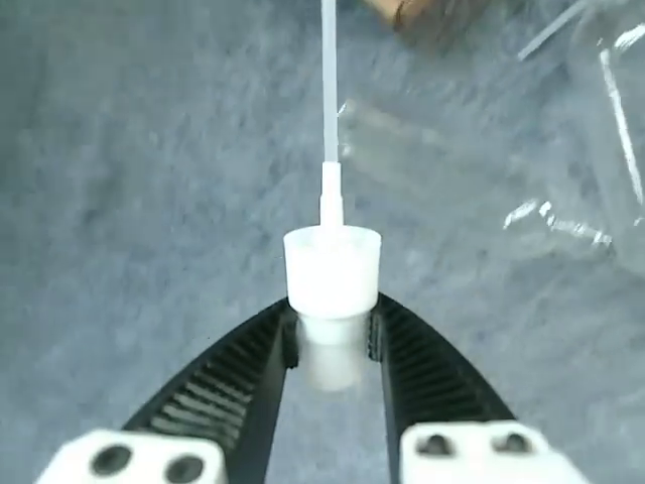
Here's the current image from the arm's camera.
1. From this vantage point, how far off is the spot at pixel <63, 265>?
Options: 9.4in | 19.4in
9.4in
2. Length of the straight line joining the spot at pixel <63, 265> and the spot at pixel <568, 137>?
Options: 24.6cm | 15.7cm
24.6cm
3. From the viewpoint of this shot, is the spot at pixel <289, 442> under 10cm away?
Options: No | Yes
No
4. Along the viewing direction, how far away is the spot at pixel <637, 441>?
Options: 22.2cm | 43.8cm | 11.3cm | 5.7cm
22.2cm
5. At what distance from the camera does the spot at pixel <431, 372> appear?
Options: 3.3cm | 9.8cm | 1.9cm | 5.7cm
9.8cm
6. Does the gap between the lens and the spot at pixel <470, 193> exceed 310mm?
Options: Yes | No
No
